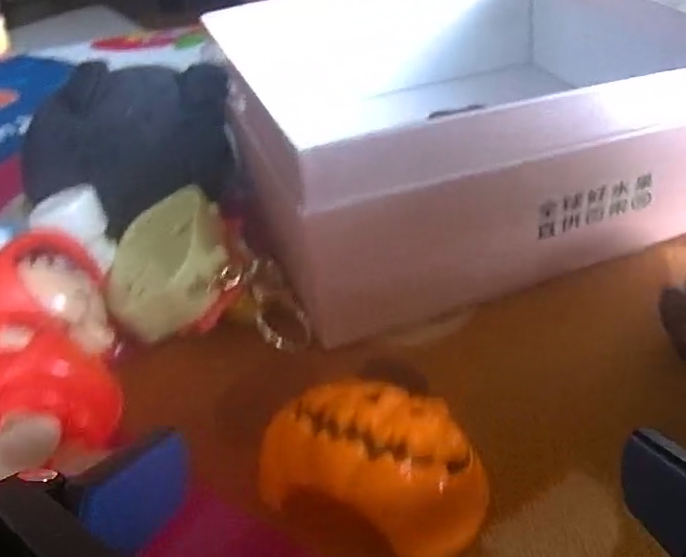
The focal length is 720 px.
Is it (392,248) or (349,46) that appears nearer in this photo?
(392,248)

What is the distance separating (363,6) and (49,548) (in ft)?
1.084

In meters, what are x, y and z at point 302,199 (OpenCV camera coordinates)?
(-0.011, -0.021, 0.195)

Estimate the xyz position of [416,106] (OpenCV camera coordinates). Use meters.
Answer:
(0.038, -0.090, 0.369)

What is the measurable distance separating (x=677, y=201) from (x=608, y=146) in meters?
0.047

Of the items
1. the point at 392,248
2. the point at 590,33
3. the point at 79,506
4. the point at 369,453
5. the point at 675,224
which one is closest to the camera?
the point at 79,506

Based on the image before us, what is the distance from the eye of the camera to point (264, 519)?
0.573 feet

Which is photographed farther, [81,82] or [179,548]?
[81,82]

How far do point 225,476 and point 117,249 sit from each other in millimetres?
97

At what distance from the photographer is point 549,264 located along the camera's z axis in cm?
23.3

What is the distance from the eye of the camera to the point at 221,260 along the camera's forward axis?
0.225 metres

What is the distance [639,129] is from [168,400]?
0.173m

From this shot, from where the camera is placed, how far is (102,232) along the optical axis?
241mm

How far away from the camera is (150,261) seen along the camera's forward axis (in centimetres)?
23.1

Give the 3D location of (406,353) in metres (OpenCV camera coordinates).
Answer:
(0.019, 0.023, 0.220)

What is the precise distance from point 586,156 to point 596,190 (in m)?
0.015

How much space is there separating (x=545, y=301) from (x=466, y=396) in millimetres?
51

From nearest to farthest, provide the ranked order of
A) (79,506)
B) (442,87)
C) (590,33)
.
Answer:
1. (79,506)
2. (590,33)
3. (442,87)

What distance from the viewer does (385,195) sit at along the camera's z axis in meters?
0.199

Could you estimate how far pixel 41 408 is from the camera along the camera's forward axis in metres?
0.165

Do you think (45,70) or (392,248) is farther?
(45,70)

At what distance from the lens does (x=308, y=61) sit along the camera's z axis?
0.361 m

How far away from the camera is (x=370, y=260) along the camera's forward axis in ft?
0.685
